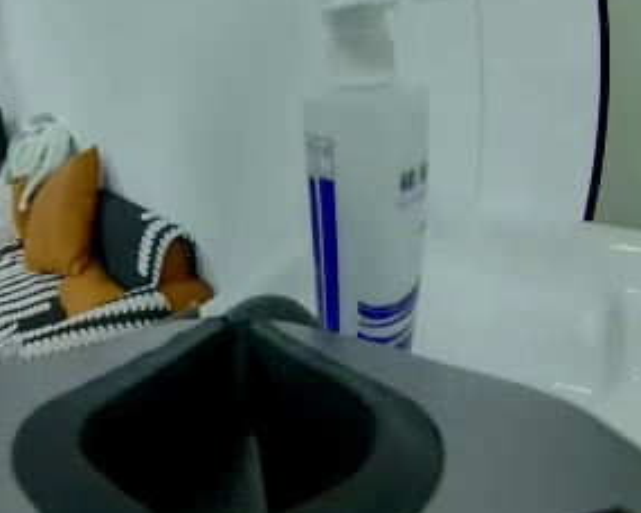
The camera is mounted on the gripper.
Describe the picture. A white pump-style bottle with blue markings stands behind a dark gripper, with orange and black cushions and a striped black-and-white textile against a pale wall to the left and a glossy white surface to the right.
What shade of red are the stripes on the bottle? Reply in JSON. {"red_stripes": false, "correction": "The stripes on the bottle are blue."}
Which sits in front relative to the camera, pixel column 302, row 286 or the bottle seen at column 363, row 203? bottle seen at column 363, row 203
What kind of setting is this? Indoors, by a white wall
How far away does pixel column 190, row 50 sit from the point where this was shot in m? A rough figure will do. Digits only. 0.43
